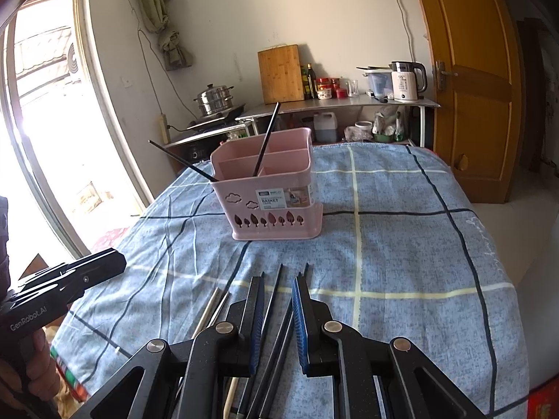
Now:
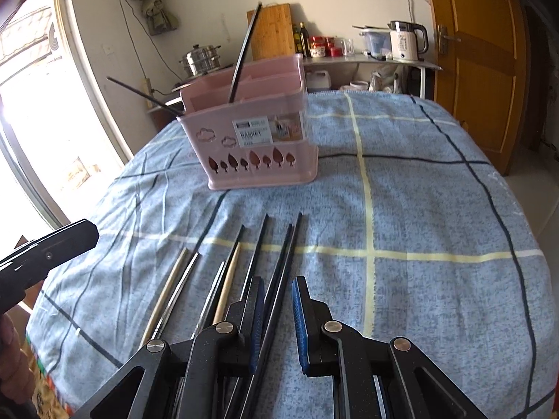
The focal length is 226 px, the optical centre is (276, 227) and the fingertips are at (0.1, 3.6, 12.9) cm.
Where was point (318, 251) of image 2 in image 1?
[320, 293]
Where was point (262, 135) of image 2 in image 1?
[278, 201]
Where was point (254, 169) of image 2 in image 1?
[271, 226]
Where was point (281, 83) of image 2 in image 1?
[293, 157]
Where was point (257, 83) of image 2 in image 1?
[274, 155]
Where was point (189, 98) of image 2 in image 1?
[217, 163]
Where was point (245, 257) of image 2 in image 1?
[265, 297]
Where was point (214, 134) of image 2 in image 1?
[240, 198]
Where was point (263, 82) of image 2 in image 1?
[279, 154]
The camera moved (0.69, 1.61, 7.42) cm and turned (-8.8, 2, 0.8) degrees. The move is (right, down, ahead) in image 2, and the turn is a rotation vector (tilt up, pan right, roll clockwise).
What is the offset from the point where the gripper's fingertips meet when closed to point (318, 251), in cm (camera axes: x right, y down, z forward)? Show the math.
Same point in image 1: (320, 293)
Lens distortion: small
Corrected for the turn = (320, 293) rotated by (8.8, -2, -0.8) degrees = (311, 256)
Parallax in x = 311 - 318 = -7 px, too small to triangulate
Estimated depth ≈ 19.0 cm
Right of the camera = (x - centre x) × depth / focal length = (318 - 276) × 19.0 / 226 = 3.5 cm
Down from the camera = (y - centre y) × depth / focal length = (251 - 227) × 19.0 / 226 = 2.0 cm
Offset = (right, down, depth) - fingertips = (3.5, 2.0, 19.0) - (0.1, 3.6, 12.9) = (3.4, -1.6, 6.1) cm
Is that point where the fingertips would close? no
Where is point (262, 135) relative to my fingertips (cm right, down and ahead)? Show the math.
Same point in image 1: (278, 201)
Lens distortion: too large to triangulate
Estimated depth ≈ 22.5 cm
Right of the camera ≈ -1.5 cm
Down from the camera ≈ -9.8 cm
Offset = (right, down, depth) - fingertips = (-1.5, -9.8, 22.5) - (0.1, 3.6, 12.9) = (-1.6, -13.4, 9.6) cm
Is that point where the fingertips would close? no
